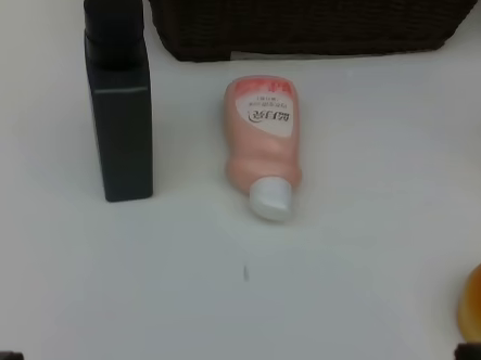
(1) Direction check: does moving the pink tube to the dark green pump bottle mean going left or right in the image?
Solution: Left.
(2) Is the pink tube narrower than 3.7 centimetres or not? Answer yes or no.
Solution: No.
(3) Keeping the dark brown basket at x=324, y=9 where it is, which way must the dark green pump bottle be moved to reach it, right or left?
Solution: Right.
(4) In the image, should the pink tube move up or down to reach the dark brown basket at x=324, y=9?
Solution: Up.
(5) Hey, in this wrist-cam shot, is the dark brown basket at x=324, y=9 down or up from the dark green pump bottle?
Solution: Up.
